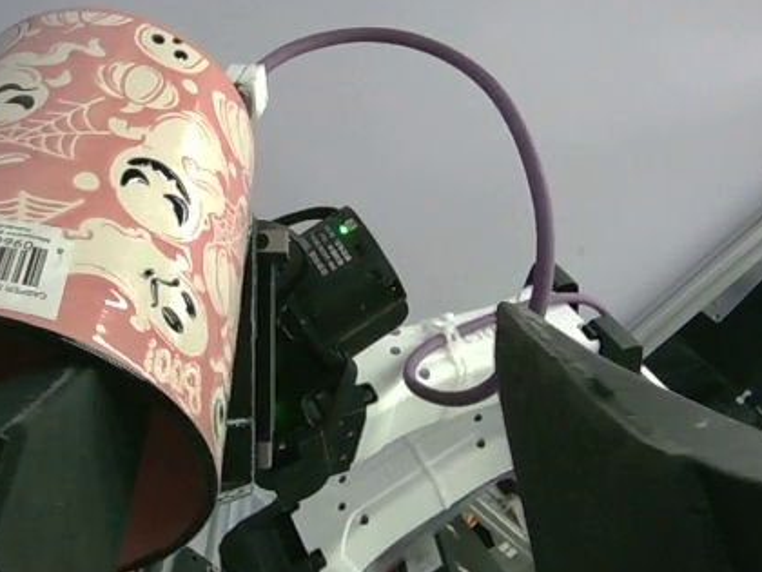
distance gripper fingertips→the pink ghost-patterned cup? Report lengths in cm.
About 6 cm.
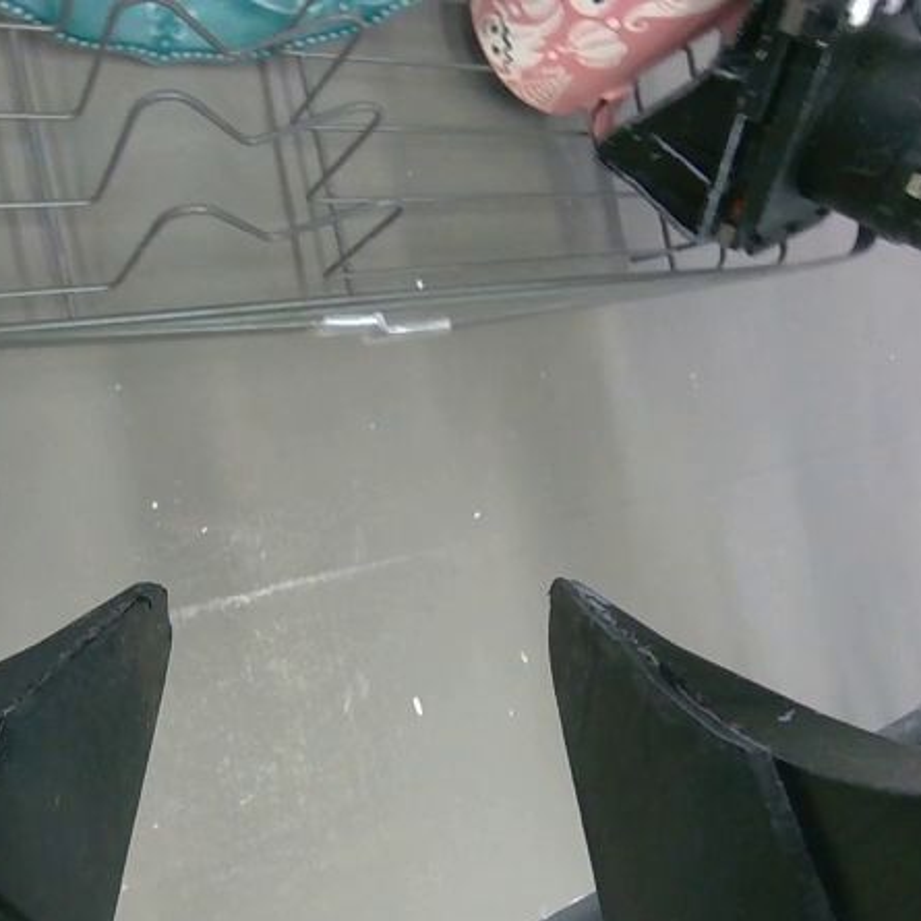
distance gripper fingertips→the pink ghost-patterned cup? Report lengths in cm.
About 29 cm.
